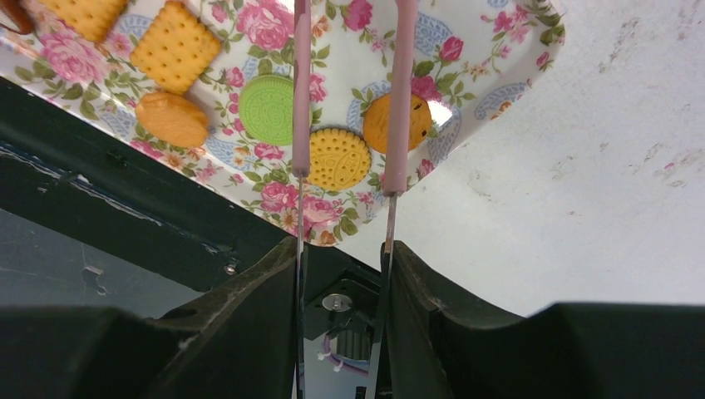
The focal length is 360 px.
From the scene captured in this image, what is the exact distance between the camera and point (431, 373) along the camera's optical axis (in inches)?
2.53

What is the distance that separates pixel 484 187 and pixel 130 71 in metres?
0.24

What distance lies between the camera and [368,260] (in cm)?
32.0

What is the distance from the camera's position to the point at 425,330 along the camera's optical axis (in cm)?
7.0

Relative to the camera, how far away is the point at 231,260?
32.4 cm

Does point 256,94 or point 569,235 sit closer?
point 256,94

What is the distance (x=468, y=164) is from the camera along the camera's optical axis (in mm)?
250

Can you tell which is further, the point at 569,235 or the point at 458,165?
the point at 569,235

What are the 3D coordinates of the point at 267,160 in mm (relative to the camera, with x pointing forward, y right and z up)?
(249, -57, 27)

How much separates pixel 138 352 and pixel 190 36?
7.48 inches

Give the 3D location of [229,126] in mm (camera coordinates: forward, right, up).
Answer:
(232, -78, 46)

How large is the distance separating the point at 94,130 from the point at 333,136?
165mm

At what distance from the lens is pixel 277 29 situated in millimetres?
192

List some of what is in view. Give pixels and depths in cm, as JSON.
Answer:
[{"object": "orange round", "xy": [338, 158], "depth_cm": 23.7}]

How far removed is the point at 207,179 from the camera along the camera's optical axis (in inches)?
9.80

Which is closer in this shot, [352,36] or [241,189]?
[352,36]

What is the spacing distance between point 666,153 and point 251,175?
284 millimetres

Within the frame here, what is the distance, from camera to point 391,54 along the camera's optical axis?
0.653 ft
